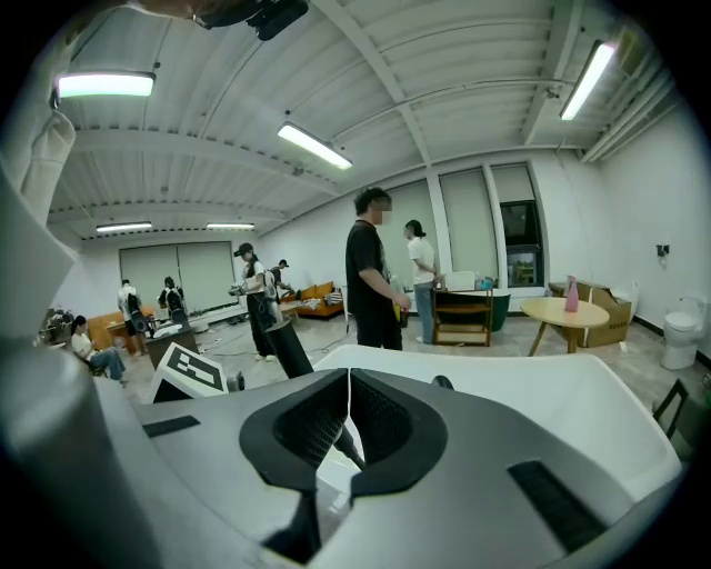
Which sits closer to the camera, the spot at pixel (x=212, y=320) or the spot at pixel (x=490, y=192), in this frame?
the spot at pixel (x=490, y=192)
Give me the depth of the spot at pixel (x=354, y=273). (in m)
1.14 metres
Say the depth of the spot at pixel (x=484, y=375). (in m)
0.64 metres
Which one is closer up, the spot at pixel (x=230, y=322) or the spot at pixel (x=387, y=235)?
the spot at pixel (x=387, y=235)
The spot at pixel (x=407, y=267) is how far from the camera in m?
3.17 metres
